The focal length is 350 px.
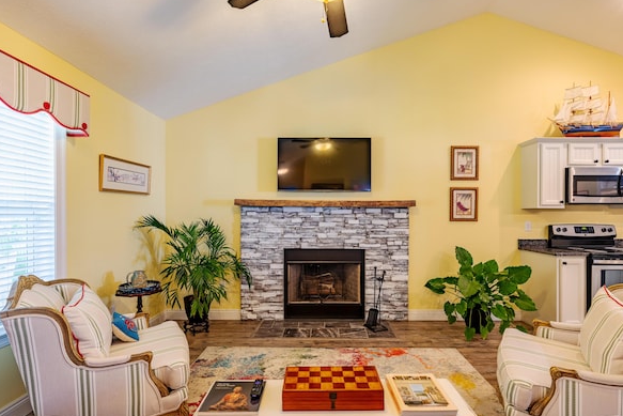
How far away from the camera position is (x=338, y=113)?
14.3ft

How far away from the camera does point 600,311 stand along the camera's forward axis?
6.60 ft

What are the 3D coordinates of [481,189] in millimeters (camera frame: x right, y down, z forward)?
(2072, -220, 4278)

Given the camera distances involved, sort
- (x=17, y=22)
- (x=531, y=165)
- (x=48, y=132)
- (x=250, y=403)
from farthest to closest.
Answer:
(x=531, y=165), (x=48, y=132), (x=17, y=22), (x=250, y=403)

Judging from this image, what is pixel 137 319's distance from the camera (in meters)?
2.74

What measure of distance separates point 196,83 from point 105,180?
1353mm

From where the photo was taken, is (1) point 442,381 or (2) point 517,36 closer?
(1) point 442,381

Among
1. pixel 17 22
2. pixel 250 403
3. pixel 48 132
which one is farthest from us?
pixel 48 132

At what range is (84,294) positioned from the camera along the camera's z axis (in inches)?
89.4

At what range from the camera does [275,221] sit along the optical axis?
4.31 meters

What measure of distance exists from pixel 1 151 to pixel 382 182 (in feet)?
11.4

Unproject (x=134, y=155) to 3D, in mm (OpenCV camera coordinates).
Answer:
(-1856, -547, 3776)

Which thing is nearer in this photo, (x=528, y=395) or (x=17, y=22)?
(x=528, y=395)

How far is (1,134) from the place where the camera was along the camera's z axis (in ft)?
7.51

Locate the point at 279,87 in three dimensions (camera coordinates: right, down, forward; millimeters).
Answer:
(-387, -1474, 4374)

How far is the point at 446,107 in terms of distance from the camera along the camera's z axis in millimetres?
4306

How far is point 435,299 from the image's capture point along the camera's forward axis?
430 centimetres

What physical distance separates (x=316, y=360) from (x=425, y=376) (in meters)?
1.44

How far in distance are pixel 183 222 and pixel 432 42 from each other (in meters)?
3.74

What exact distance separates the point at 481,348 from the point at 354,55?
3.52m

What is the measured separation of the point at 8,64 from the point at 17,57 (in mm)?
218

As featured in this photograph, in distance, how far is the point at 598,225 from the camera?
414cm

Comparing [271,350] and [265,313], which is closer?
[271,350]
